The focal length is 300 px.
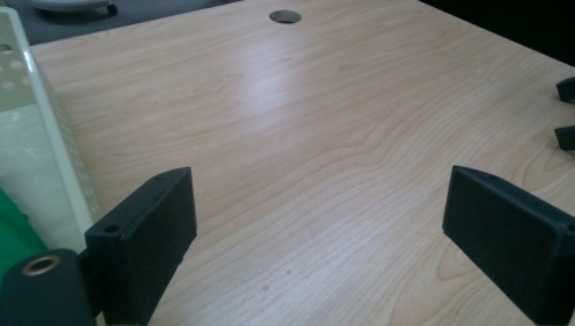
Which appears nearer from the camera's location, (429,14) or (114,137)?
(114,137)

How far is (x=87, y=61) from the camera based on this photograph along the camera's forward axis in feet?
1.124

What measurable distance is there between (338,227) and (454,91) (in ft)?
0.778

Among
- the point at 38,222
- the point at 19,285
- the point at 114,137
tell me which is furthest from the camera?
the point at 114,137

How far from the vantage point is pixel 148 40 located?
1.253 ft

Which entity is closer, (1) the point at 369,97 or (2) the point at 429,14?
(1) the point at 369,97

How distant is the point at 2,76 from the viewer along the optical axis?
0.263 m

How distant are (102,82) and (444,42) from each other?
0.446 meters

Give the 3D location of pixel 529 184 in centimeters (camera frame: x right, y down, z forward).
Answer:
(21.1, 1.8, 25.4)

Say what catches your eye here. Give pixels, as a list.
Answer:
- basket wall (50,156)

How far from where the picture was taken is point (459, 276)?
19.8 cm

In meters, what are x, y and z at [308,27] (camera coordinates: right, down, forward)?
(0.030, -0.197, 0.427)

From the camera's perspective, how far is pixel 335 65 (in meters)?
0.363

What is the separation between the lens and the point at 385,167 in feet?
0.847

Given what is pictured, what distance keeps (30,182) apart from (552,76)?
0.572 m

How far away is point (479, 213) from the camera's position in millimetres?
82

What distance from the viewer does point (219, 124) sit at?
0.284 meters

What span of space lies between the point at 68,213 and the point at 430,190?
11.02 inches
